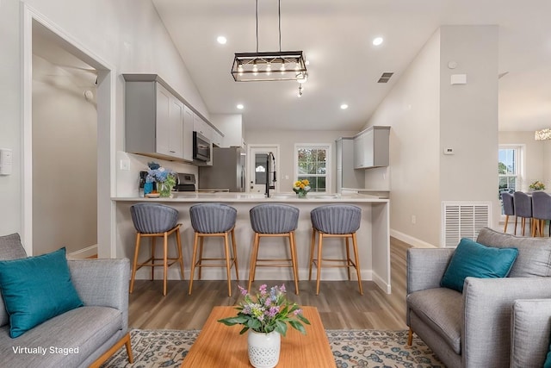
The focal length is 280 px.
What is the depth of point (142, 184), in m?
3.40
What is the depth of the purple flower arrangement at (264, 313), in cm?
111.9
